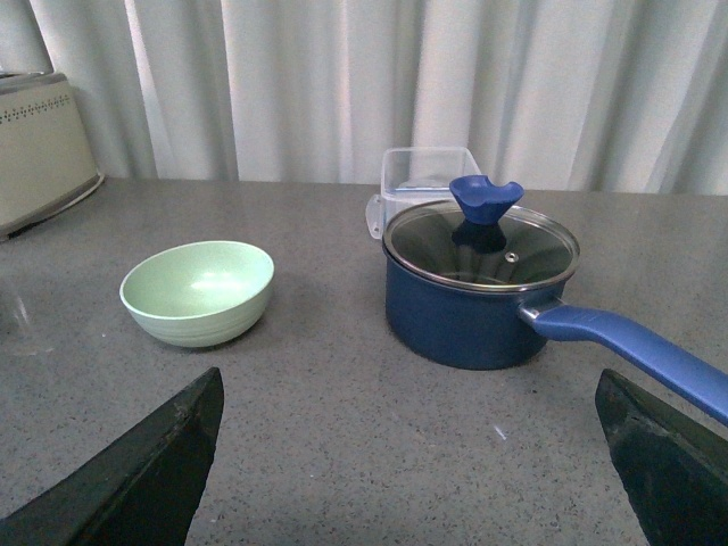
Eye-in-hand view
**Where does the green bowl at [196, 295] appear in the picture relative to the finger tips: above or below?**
In the picture, the green bowl at [196, 295] is above the finger tips.

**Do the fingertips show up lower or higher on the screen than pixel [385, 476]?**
In the picture, the fingertips appear higher than pixel [385, 476].

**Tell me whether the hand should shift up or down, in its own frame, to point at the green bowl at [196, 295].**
In the gripper frame, pointing straight at the green bowl at [196, 295] requires the gripper to move down.

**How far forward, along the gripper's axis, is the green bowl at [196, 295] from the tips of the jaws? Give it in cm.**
31.2 cm forward.

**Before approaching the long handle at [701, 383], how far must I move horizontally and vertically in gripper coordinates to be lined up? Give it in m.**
Move 0.167 m to the right and 0.095 m down.

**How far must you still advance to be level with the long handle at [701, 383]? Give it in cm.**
About 9.9 cm along the axis.

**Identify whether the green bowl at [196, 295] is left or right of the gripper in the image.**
From what I can see, left.

